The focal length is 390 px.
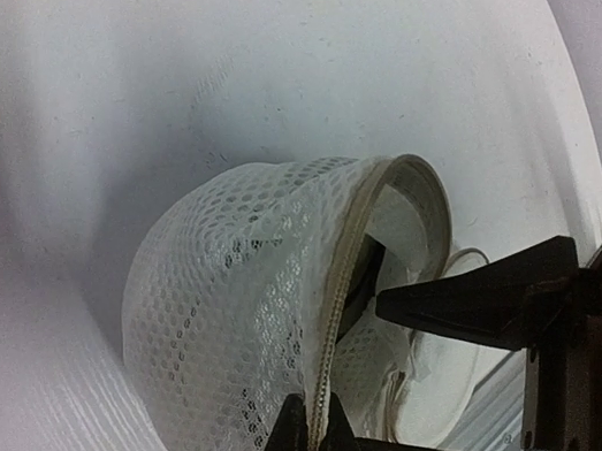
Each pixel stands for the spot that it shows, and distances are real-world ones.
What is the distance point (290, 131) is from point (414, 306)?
150mm

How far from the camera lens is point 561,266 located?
122mm

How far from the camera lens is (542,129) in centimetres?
40.5

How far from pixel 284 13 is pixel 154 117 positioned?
0.124 meters

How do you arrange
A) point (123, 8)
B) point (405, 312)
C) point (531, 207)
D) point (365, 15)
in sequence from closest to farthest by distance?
point (405, 312) → point (123, 8) → point (365, 15) → point (531, 207)

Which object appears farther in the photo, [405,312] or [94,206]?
[94,206]

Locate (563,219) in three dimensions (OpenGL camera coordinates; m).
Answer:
(0.328, 0.005, -0.417)

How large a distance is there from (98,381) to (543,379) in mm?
224

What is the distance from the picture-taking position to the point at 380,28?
0.295 metres

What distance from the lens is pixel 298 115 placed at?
256 mm

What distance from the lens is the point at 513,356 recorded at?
0.348 metres

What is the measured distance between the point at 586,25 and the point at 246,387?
27.16 inches

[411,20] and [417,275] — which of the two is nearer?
[417,275]

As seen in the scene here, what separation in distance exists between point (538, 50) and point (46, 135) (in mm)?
551

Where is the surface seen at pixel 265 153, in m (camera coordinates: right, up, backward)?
(-0.022, 0.045, -0.243)

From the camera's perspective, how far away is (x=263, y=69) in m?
0.245

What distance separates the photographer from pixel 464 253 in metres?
0.309

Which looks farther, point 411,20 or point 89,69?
point 411,20

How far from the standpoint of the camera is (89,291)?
0.630ft

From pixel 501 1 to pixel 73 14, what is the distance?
469 mm

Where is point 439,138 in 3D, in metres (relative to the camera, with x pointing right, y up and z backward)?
(0.117, 0.074, -0.315)

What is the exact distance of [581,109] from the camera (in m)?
0.478

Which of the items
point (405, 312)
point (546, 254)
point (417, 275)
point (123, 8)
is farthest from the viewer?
point (123, 8)
